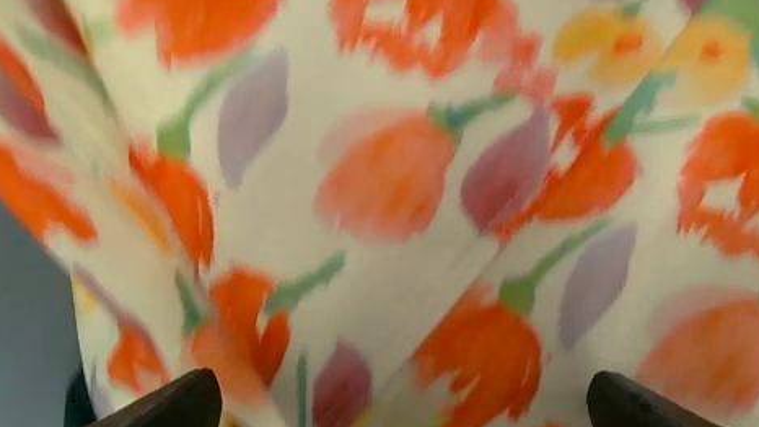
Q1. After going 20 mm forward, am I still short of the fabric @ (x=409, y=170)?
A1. yes

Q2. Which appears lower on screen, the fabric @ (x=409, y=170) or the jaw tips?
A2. the jaw tips

